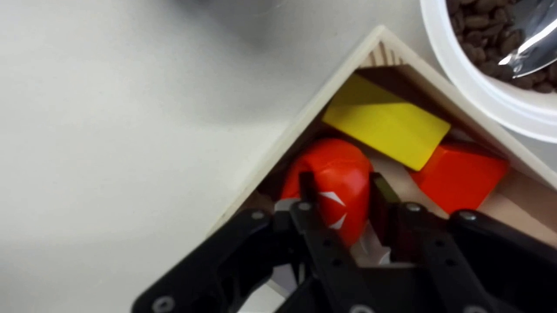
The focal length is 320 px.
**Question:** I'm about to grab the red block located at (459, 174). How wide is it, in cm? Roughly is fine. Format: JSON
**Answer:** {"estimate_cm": 3}

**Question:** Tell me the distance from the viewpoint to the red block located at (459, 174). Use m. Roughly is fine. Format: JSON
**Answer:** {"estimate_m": 0.16}

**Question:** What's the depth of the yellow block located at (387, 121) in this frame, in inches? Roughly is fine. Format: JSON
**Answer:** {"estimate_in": 7}

